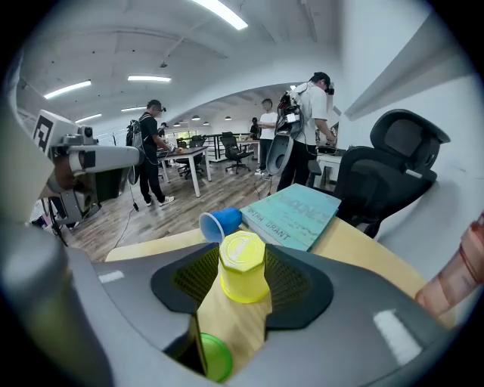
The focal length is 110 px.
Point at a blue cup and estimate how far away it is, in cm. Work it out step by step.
Location: (221, 218)
Edge pixels: (201, 230), (240, 222)
Span in the image = sqrt((240 - 201)^2 + (230 - 222)^2) = 40 px
True span: about 8.8 cm
Depth = focal length * true span / span in the image = 110 * 8.8 / 40 = 24.2 cm
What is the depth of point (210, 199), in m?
1.786
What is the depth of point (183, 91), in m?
3.354
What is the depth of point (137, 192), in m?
2.104
